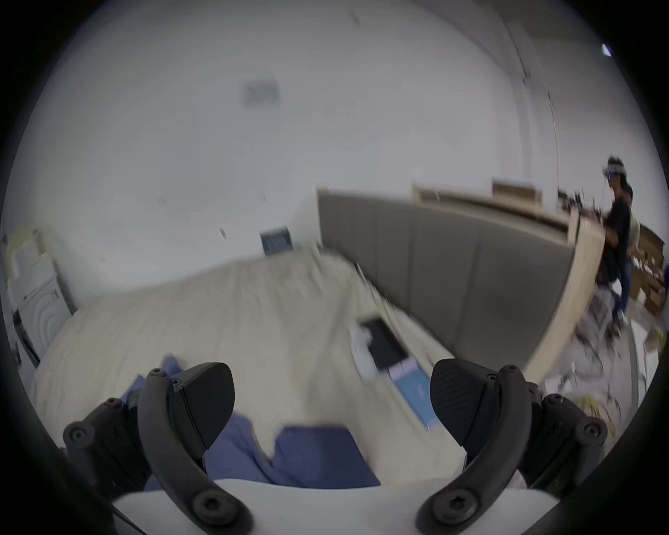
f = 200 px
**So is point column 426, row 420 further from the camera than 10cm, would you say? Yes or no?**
yes

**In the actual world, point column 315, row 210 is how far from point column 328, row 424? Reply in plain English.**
Between point column 315, row 210 and point column 328, row 424, the distance is 112.5cm.

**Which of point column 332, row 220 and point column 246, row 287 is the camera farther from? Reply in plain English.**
For point column 332, row 220 versus point column 246, row 287, the deeper object is point column 332, row 220.

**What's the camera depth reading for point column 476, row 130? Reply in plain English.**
Point column 476, row 130 appears at a camera distance of 147.9cm.

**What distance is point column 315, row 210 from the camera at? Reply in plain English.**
Relative to the camera, point column 315, row 210 sits at a depth of 120.6cm.

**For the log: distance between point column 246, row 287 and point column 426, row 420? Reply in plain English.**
The segment joining point column 246, row 287 and point column 426, row 420 has a length of 75.2cm.

